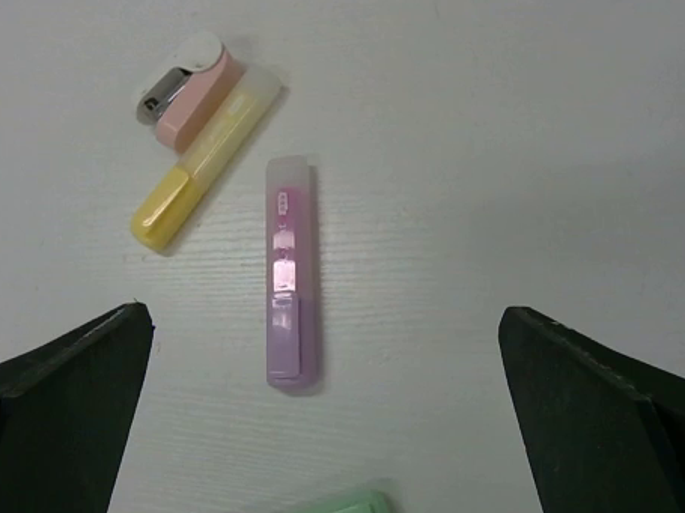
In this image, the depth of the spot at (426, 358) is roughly 27 centimeters.
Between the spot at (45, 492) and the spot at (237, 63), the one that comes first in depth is the spot at (45, 492).
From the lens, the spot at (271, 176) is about 31 centimeters away.
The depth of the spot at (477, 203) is 29 centimeters.
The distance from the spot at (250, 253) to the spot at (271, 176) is 4 centimeters.
